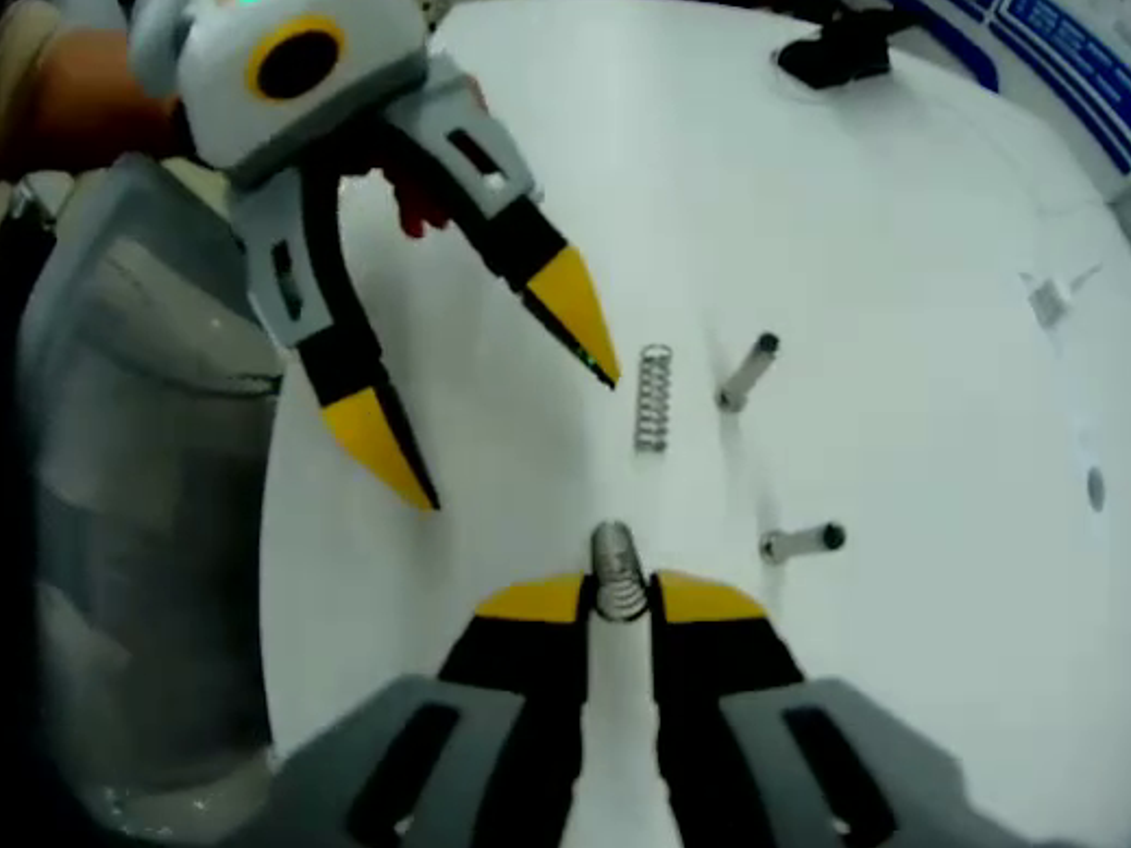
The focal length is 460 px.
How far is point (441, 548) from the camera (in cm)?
18.6
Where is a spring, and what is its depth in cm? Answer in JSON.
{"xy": [654, 362], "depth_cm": 23.1}
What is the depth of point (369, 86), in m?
0.105
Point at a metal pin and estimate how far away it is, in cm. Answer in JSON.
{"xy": [733, 395], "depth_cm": 21.8}
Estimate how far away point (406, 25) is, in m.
0.092
